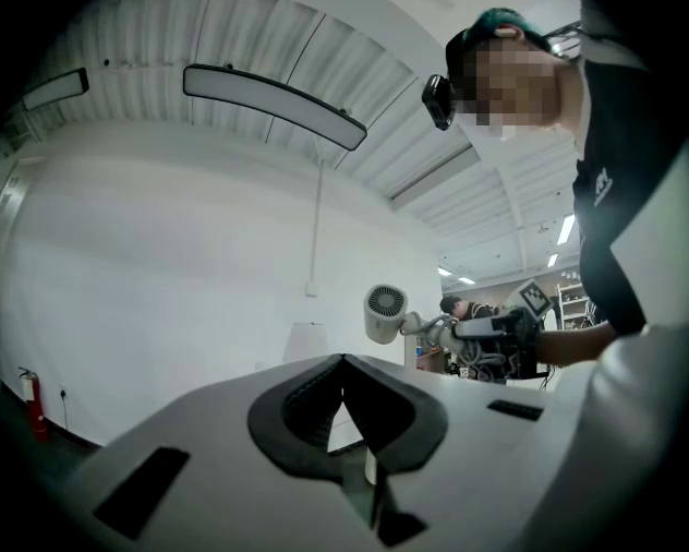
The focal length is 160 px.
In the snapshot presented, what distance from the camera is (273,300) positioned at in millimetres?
966

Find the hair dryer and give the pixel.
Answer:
(384, 312)

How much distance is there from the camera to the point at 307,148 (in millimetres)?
1299

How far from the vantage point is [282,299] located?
3.286 ft

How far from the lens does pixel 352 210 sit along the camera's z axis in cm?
152.6

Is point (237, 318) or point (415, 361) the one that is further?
point (415, 361)

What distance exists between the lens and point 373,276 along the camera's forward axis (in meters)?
1.478

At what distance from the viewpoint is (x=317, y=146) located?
1.222 m

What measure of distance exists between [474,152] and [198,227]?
226.2 centimetres

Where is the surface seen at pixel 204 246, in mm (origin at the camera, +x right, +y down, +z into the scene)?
(-831, -178, 790)

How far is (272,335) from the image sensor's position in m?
0.916

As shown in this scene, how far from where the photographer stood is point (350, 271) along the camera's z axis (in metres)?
1.345

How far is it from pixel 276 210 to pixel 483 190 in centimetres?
237.2

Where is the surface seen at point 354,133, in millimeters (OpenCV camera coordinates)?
(68, -905, 848)

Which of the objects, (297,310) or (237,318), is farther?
(297,310)

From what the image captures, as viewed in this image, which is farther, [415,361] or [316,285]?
[415,361]

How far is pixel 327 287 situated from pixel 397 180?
1.458 m

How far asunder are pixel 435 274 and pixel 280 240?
2.087 meters
